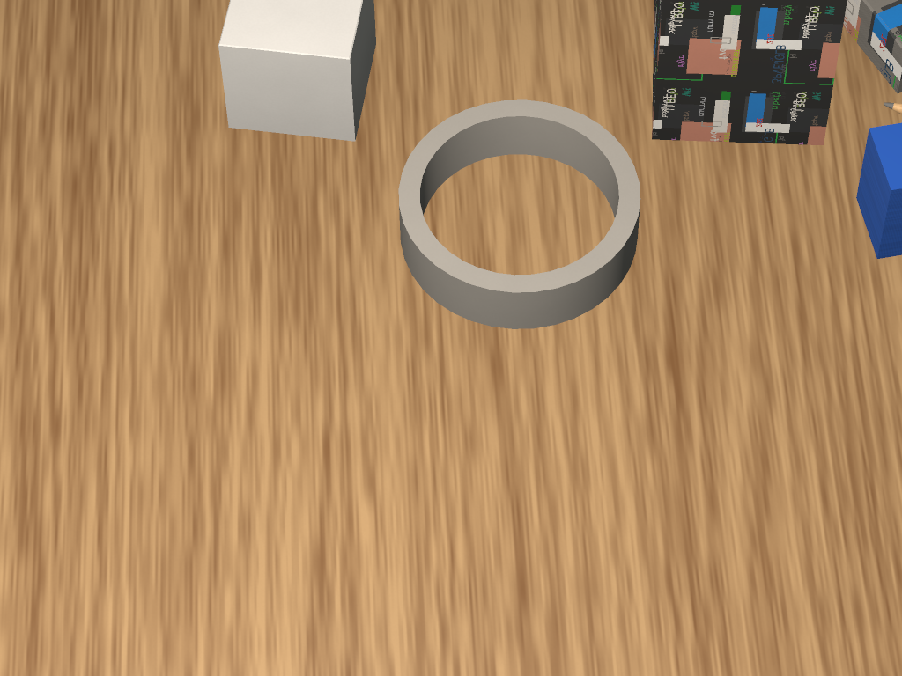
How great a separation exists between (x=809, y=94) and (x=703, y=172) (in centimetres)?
5.3

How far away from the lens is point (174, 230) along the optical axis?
1063 mm

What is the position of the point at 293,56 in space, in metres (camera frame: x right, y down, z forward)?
(-0.060, -0.108, 1.048)

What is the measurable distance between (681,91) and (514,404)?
14.4 cm

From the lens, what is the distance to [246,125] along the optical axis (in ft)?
3.570

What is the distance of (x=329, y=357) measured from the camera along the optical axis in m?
1.029

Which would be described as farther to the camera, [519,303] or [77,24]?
[77,24]

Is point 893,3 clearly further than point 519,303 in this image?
Yes

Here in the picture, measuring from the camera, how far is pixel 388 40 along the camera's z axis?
1.116 meters

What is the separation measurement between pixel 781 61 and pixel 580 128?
0.082 meters

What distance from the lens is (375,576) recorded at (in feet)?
3.201

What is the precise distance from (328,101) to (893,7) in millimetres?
229

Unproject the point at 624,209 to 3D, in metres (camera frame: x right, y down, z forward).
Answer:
(0.066, -0.049, 1.036)

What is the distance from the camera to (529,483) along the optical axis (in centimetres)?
99.7

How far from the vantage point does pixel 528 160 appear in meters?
1.080

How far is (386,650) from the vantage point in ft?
3.146

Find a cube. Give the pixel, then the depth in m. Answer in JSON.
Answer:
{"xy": [298, 65], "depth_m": 1.052}
